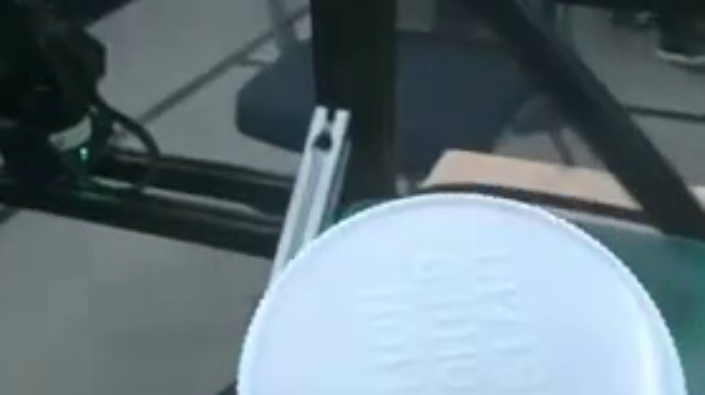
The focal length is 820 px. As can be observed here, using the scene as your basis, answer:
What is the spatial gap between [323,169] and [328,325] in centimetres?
35.5

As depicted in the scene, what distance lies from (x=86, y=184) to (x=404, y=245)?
0.52 meters

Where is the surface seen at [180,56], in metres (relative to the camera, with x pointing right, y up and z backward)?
(-0.613, 0.496, -2.929)

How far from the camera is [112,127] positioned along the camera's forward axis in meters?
0.59

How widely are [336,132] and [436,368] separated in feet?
1.20

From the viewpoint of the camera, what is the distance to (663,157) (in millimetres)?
405

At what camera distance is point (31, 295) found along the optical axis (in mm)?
1785

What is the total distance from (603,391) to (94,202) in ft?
1.71

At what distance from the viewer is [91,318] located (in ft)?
5.59

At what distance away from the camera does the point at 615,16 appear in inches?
38.56

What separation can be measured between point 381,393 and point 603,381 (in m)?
0.02

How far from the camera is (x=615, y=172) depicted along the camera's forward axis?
1.332 ft

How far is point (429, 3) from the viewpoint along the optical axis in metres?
0.42

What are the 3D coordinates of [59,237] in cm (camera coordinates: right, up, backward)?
(-72.0, -10.1, -199.3)

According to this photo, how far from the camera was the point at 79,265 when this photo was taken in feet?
6.16

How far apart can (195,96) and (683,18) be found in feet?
6.45

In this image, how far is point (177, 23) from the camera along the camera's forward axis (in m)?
3.25

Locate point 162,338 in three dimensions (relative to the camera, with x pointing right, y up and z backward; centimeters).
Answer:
(-38.7, -28.8, -163.9)
